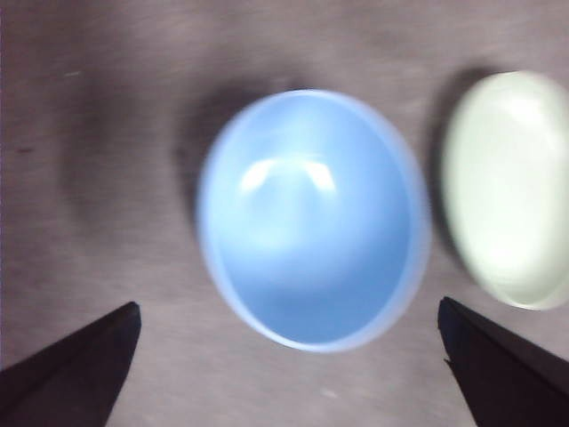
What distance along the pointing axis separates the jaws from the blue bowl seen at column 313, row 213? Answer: 14.4cm
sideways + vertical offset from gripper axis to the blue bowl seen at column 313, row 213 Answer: 1.4cm right, 2.1cm down
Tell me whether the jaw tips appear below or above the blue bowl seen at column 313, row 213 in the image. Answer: below
